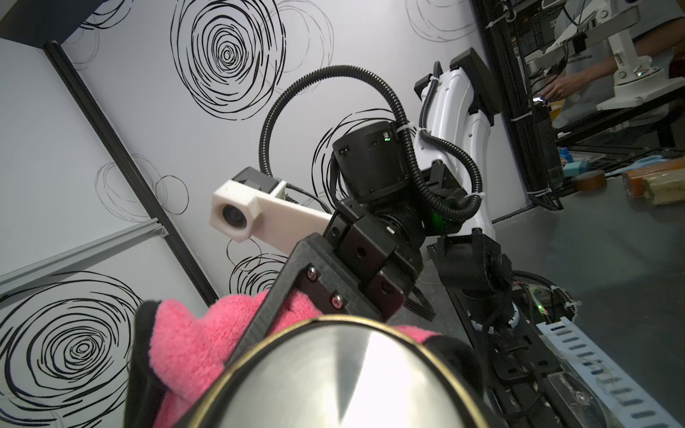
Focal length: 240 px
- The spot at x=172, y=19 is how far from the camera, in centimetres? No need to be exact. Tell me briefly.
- The distance between the lens and the spot at x=172, y=19 is 61 centimetres.
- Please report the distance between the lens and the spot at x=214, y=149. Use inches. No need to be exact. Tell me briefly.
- Along the camera's viewing axis, the spot at x=214, y=149 is 27 inches out.
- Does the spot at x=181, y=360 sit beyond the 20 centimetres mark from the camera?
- No.
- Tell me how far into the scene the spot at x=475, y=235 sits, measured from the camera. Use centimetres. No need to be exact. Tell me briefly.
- The spot at x=475, y=235 lies at roughly 32 centimetres from the camera.
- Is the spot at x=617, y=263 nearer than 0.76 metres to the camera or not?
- Yes.
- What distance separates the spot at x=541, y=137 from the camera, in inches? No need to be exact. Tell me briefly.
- Looking through the camera, the spot at x=541, y=137 is about 23 inches away.
